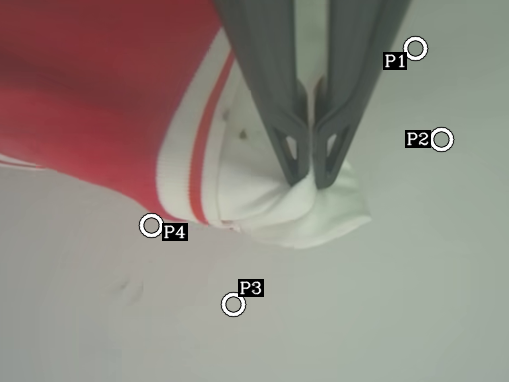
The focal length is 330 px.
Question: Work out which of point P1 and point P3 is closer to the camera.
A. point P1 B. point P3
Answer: B.

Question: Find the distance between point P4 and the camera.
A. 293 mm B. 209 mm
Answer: B.

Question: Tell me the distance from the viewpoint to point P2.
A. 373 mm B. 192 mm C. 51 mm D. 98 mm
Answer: B.

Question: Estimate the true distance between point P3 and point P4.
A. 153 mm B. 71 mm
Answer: B.

